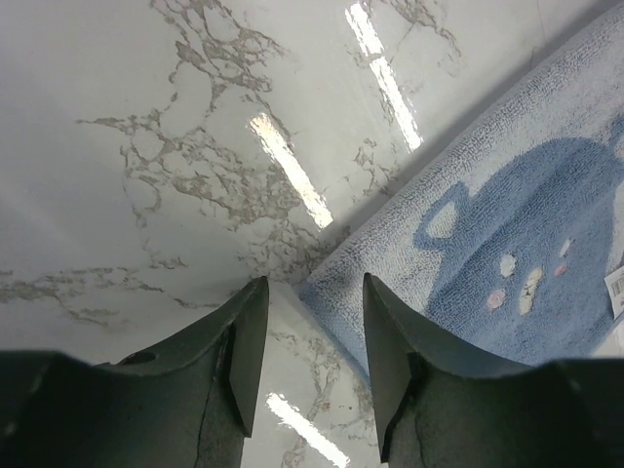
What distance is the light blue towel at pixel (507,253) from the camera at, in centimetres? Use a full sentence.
From the viewpoint of this photo, the light blue towel at pixel (507,253) is 20.3 centimetres away.
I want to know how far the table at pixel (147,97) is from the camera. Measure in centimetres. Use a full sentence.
In camera coordinates, the table at pixel (147,97) has a depth of 11.8 centimetres.
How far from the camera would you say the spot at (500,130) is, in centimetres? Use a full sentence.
In this image, the depth of the spot at (500,130) is roughly 17.8 centimetres.
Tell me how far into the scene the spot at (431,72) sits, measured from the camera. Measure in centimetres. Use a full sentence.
The distance between the lens and the spot at (431,72) is 16.5 centimetres.
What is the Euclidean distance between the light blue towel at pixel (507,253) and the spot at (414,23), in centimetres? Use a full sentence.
Taking depth into account, the light blue towel at pixel (507,253) and the spot at (414,23) are 12.4 centimetres apart.
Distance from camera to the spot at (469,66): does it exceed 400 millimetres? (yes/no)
No
